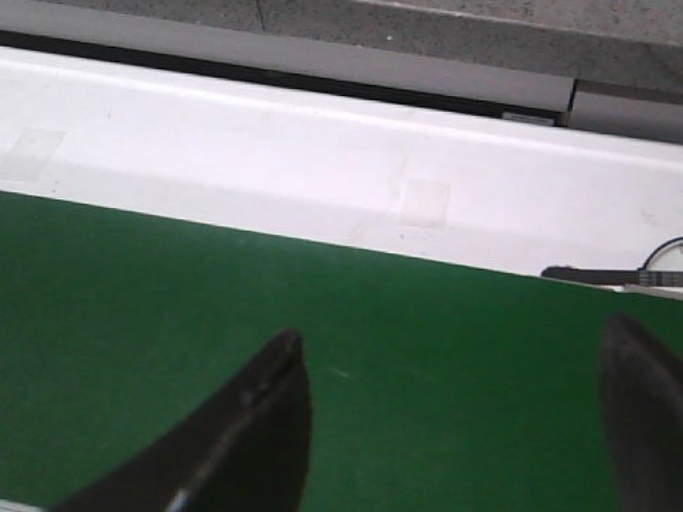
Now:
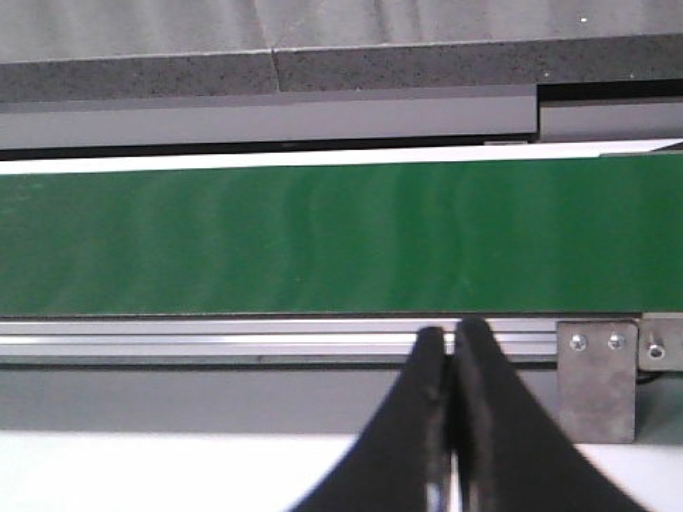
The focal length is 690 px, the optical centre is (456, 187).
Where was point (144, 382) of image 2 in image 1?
hidden
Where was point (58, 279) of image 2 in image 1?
out of view
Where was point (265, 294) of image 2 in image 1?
hidden
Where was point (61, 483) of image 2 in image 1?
out of view
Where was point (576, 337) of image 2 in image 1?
out of view
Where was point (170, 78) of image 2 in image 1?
out of view
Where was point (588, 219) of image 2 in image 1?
[604, 416]
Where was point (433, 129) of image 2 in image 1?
[446, 92]
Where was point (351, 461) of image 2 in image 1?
on the gripper
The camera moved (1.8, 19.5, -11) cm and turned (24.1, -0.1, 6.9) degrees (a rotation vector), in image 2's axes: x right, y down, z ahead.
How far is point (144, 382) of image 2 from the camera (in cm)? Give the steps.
In image 1: hidden, so can't triangulate
Depth: about 38.0 cm
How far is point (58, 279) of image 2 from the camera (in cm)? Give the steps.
In image 1: out of view, so can't triangulate
Depth: about 34.6 cm
